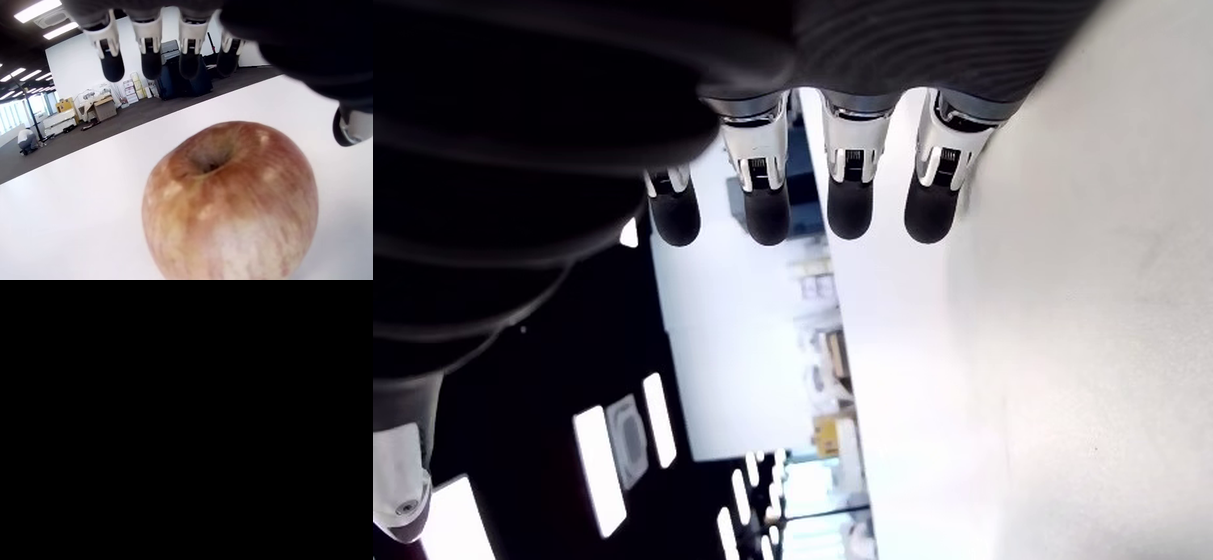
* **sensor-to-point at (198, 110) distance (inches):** 20.0
